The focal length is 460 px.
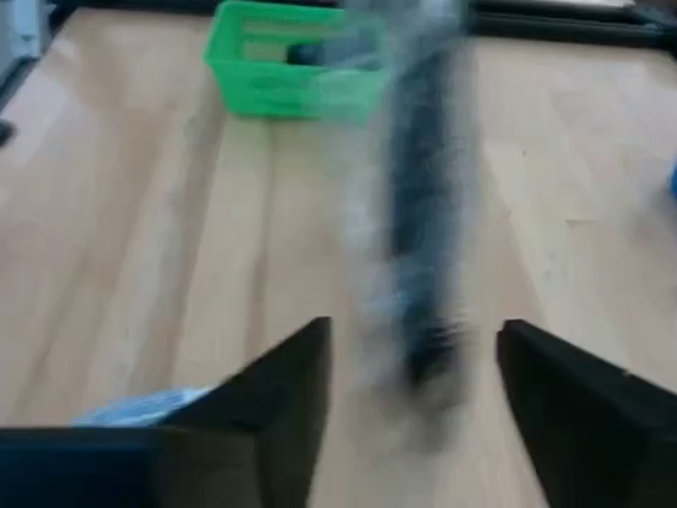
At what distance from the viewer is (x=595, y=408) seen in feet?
0.212

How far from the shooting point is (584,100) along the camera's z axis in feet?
1.558

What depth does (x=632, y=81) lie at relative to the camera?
511mm

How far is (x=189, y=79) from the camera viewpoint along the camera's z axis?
0.447 metres

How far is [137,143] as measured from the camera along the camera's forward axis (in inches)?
15.12

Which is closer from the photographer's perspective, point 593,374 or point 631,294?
point 593,374

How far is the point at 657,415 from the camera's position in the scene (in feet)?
0.189

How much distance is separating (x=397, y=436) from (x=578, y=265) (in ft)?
0.630

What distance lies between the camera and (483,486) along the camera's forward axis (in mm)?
230

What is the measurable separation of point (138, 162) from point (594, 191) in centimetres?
38.0

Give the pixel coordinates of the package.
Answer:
(416,212)

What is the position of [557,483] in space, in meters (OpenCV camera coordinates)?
(0.038, 0.040, 0.076)

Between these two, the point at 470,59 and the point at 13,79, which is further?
the point at 470,59

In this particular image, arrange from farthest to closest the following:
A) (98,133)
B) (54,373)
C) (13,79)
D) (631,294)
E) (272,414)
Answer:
1. (13,79)
2. (98,133)
3. (631,294)
4. (54,373)
5. (272,414)

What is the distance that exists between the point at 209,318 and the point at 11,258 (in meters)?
0.135

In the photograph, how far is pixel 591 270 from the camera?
325 millimetres

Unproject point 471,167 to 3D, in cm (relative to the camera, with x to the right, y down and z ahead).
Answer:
(11.7, -7.6, 39.2)

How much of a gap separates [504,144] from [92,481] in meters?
0.434
